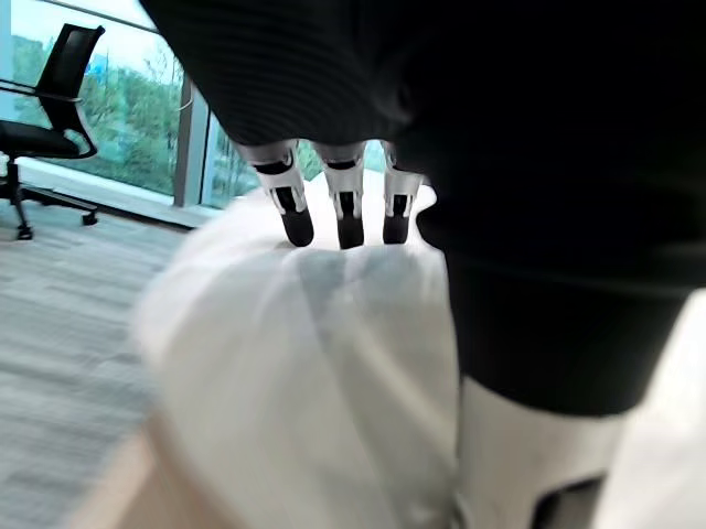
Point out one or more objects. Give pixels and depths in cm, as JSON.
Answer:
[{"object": "white sheet", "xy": [310, 365], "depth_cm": 11.2}, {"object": "black office chair", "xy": [64, 74], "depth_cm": 160.5}]

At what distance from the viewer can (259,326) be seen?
12.3cm

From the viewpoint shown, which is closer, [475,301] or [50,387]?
[475,301]

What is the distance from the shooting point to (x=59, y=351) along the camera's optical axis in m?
1.036

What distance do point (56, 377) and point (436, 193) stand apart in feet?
4.228

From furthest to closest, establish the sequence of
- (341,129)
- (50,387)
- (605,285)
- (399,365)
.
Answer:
(50,387) > (399,365) > (341,129) > (605,285)

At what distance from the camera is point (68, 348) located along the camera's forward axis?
1056 millimetres

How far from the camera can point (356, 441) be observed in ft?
0.331

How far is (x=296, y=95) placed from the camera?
2.90 inches

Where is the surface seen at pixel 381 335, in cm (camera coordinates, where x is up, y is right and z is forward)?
(-2.1, 0.6, 11.4)

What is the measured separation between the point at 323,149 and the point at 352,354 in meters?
0.069

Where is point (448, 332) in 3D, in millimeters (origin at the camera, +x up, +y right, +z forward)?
(-20, 30, 115)

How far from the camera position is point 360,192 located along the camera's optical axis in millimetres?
142

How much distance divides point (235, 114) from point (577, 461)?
0.108 meters

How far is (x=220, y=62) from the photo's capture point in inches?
2.70

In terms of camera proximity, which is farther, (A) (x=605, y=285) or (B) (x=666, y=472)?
(B) (x=666, y=472)

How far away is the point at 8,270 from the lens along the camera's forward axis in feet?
4.219

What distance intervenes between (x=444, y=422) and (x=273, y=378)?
0.056 meters
